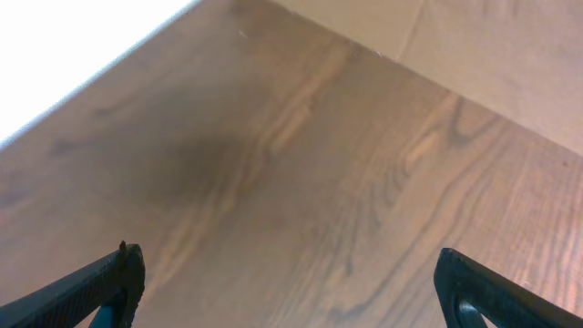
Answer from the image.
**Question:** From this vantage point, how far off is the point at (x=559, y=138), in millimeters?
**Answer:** 439 millimeters

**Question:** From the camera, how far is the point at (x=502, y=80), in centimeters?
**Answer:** 42.8 centimeters

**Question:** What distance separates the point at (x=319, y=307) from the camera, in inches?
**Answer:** 14.0 inches

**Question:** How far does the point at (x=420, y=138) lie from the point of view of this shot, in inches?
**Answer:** 17.9 inches

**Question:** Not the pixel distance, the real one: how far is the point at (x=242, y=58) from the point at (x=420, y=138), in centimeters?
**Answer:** 33.5 centimeters

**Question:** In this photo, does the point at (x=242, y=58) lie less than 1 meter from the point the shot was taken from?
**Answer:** yes

